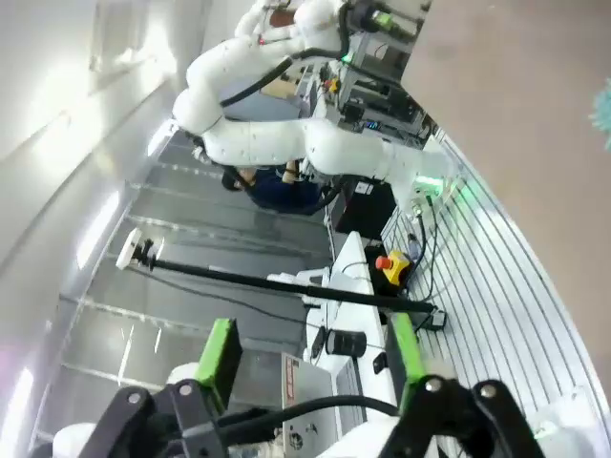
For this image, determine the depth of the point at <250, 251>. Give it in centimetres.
386.6 centimetres from the camera.
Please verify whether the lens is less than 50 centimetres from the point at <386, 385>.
no
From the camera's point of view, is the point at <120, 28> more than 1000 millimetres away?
yes
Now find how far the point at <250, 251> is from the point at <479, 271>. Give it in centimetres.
~332.5 centimetres
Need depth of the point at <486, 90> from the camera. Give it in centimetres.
Estimated at 55.5 centimetres.
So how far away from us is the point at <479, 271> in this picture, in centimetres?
Looks like 70.2 centimetres.
